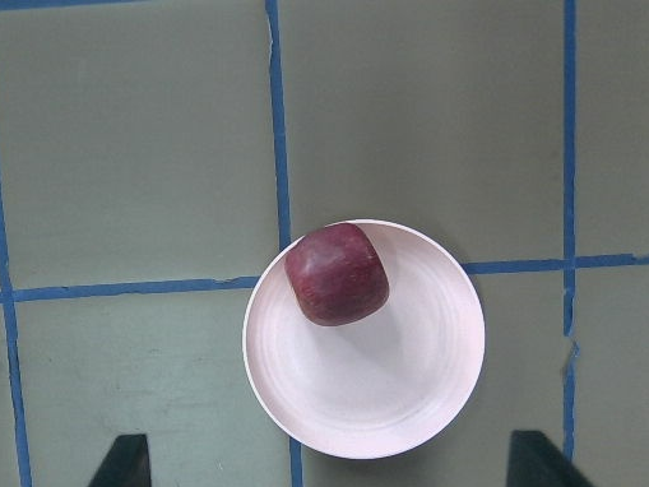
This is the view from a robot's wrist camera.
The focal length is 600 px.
Is the plate located at (364, 389) at a distance of more than 8.1in from the gripper's fingertips, in a straight line? Answer: Yes.
As pictured, is the dark red apple located at (334, 270) to the right or the left of the gripper fingers? Answer: Right.
Is the plate located at (364, 389) down or up from the dark red apple located at (334, 270), going by the image? Answer: Down.
